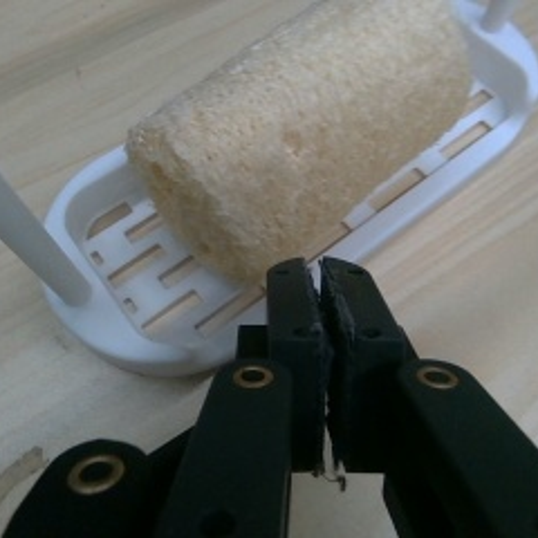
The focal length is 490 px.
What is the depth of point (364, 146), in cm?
11.3
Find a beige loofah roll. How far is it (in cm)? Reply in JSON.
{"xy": [270, 149], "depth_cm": 10.4}
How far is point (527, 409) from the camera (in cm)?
12.6
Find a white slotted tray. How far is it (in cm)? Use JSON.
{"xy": [164, 312], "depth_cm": 13.2}
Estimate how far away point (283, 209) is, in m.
0.108
